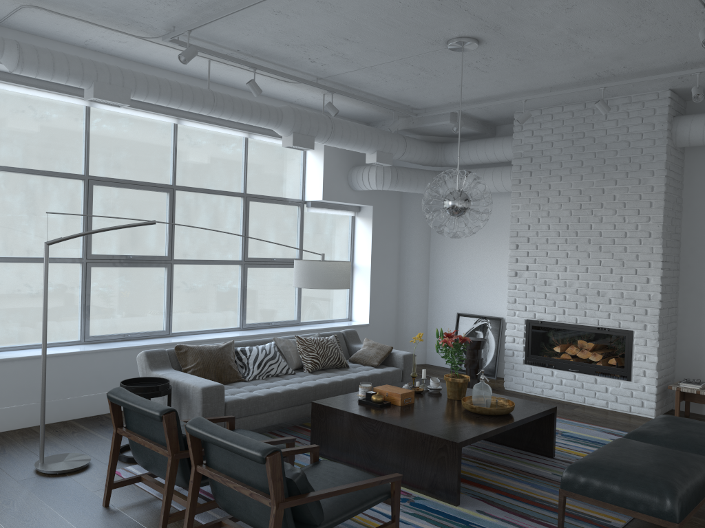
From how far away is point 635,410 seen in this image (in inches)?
240

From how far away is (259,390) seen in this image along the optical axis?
488 centimetres

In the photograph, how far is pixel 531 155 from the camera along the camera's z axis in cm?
689

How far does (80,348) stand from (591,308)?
5041mm

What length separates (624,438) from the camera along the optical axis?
3730 millimetres

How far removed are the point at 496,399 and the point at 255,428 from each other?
185 cm

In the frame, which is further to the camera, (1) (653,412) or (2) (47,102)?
(2) (47,102)

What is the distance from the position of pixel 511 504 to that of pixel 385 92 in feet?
14.0

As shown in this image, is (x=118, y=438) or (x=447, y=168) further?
(x=447, y=168)

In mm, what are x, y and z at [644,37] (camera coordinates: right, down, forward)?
(2190, -1704, 4585)

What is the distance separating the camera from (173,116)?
618 cm

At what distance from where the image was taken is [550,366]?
6711mm

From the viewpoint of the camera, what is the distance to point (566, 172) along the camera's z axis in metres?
6.60

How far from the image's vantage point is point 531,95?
6132mm

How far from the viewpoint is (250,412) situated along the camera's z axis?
184 inches

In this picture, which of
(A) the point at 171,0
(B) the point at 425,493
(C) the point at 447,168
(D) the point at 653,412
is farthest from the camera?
(C) the point at 447,168

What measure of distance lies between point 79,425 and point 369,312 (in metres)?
3.97

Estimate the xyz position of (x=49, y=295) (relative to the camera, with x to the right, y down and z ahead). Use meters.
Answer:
(-9.27, 0.96, 18.70)

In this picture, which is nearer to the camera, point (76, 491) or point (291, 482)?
point (291, 482)

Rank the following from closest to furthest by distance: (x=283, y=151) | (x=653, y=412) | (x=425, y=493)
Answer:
(x=425, y=493) → (x=653, y=412) → (x=283, y=151)

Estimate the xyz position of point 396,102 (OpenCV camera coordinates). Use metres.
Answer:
(0.50, -1.80, 6.82)

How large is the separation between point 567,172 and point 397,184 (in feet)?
6.60

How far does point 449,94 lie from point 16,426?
5075 millimetres
